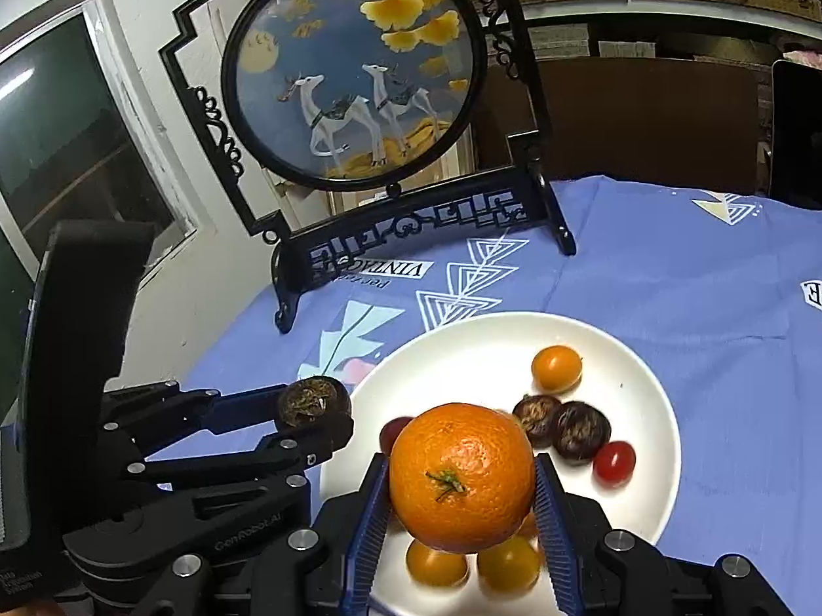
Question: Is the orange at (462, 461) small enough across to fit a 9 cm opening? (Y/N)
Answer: Y

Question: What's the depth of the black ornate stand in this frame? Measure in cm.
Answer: 47.2 cm

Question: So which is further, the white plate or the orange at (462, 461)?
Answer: the white plate

